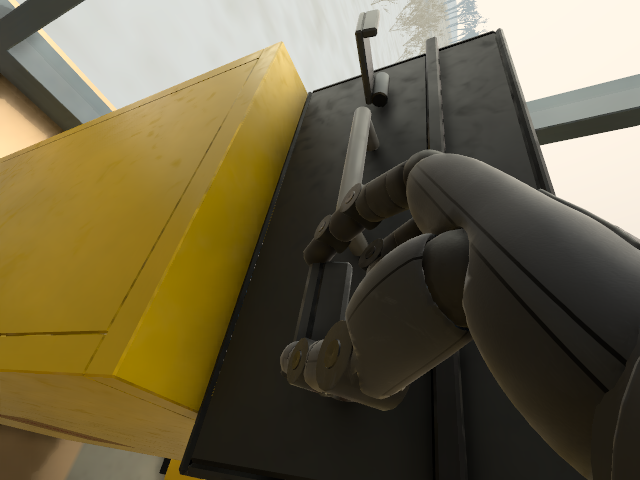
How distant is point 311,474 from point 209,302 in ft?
0.504

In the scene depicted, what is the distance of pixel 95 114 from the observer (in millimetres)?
1462

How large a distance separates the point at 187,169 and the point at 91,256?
4.74 inches

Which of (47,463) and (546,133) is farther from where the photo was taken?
(47,463)

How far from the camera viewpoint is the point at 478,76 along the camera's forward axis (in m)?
0.392

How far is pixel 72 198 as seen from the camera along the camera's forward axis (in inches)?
17.57

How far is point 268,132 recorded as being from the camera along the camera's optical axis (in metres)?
0.427

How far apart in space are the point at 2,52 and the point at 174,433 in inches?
58.22

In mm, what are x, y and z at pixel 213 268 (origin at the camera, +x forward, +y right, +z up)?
(312, -94, -25)

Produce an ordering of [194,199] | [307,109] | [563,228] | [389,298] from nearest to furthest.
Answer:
[563,228], [389,298], [194,199], [307,109]

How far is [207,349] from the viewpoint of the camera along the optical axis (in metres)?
0.294

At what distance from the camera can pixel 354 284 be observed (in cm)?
28.8

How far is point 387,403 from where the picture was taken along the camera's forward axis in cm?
10.9

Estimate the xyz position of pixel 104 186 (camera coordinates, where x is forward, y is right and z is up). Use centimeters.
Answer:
(42.7, -25.9, 6.4)

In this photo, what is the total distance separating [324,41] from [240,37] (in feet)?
8.156

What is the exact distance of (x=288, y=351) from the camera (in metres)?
0.157

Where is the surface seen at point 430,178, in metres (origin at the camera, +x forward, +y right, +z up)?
(0.109, 0.034, 0.019)

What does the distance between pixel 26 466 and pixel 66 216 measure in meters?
1.324

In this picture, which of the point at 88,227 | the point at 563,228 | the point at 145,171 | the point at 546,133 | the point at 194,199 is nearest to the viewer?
the point at 563,228

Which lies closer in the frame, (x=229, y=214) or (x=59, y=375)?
(x=59, y=375)

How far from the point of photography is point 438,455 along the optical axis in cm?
18.1

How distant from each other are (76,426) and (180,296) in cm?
56.5

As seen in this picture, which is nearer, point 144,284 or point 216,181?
point 144,284
